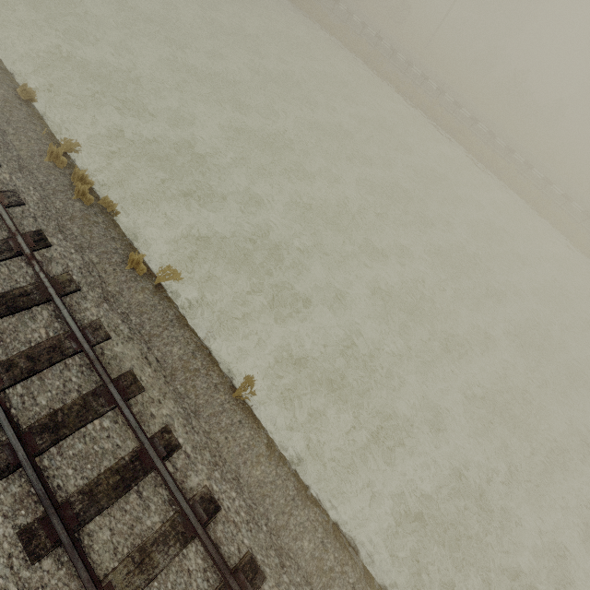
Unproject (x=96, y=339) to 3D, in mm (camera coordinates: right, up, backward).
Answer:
(-4288, -965, -6367)

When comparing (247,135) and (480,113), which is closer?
(247,135)

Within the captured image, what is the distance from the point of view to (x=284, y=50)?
2156 centimetres

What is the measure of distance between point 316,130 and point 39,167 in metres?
13.9

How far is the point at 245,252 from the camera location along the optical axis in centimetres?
1087

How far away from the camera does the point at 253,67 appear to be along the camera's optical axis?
1848 cm

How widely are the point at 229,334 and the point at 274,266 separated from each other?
3.26m

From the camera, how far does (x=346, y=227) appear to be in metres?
13.8

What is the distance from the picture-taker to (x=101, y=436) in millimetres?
5621

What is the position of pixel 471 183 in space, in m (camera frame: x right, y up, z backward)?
(12.95, 8.15, -21.64)

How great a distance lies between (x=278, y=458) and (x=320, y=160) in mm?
14364

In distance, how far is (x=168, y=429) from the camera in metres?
6.02

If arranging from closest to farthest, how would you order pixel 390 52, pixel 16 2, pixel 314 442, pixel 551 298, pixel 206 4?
pixel 314 442 → pixel 16 2 → pixel 551 298 → pixel 206 4 → pixel 390 52

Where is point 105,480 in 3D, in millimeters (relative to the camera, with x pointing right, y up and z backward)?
(-3389, -3323, -5277)

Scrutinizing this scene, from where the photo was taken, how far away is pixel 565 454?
36.8ft

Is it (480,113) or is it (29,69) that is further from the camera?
(480,113)

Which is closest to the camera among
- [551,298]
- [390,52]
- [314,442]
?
[314,442]

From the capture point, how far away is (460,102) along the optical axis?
2875 cm

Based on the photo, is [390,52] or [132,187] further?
[390,52]

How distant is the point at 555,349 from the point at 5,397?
20354 millimetres
